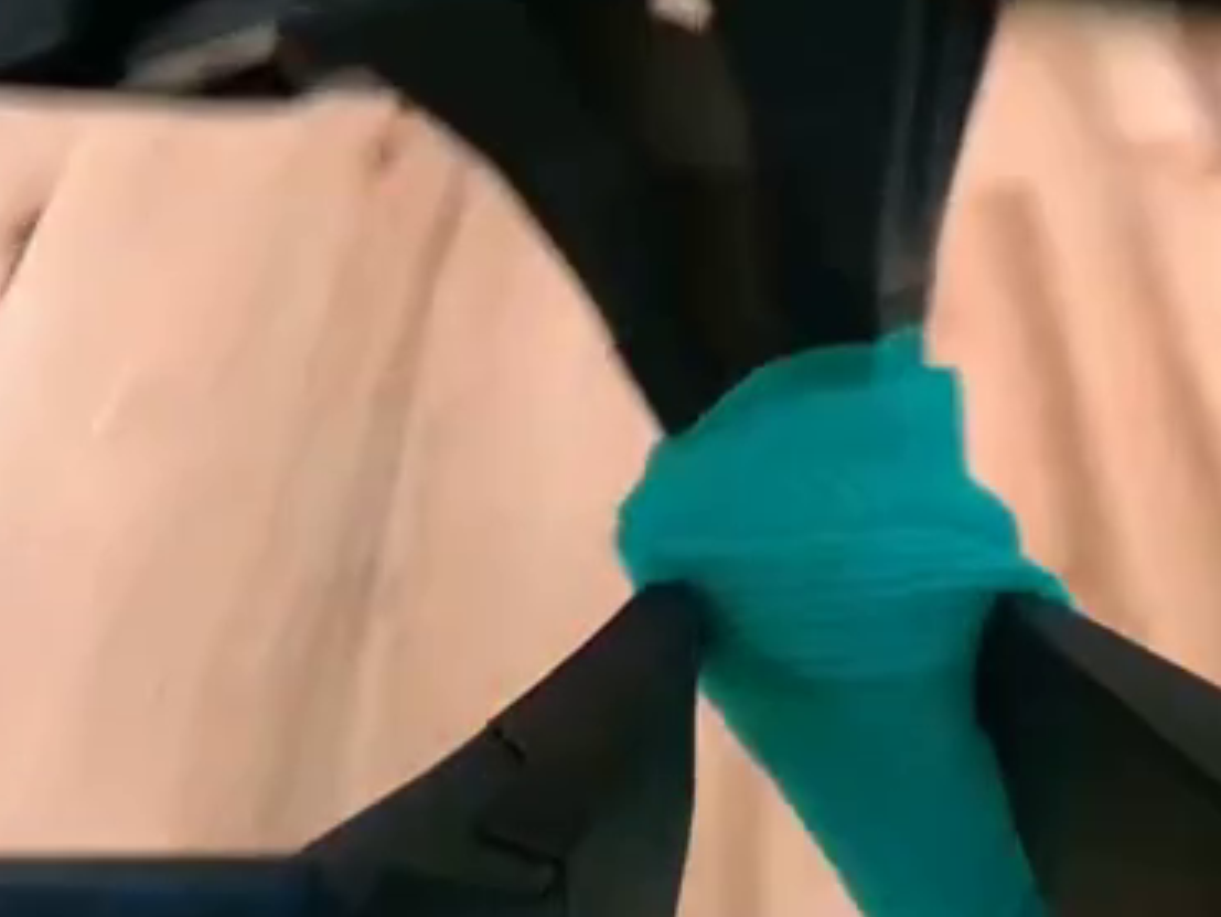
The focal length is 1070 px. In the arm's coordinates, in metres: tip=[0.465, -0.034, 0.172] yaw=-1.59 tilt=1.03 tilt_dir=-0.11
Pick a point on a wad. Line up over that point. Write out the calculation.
Wad: pixel (832, 720)
Spot straight below the gripper: (845, 648)
Gap right in the picture ≈ -0.002 m
Gap up in the picture ≈ -0.008 m
Picture right, in the arm's axes = (cos(yaw), sin(yaw)) = (cos(-1.59), sin(-1.59)) = (-0.019, -1.000)
Picture up, in the arm's axes = (-sin(yaw), cos(yaw)) = (1.000, -0.019)
Move = gap right · picture right + gap up · picture up = -0.002 · (-0.019, -1.000) + (-0.008) · (1.000, -0.019) = (-0.008, 0.002) m
Target = tip + move = (0.465, -0.034) + (-0.008, 0.002) = (0.457, -0.032) m
Length of the move = √((-0.008)² + 0.002²) = 0.008 m
Lined up before the move (within 0.02 m)? 0.008 < 0.02, so yes
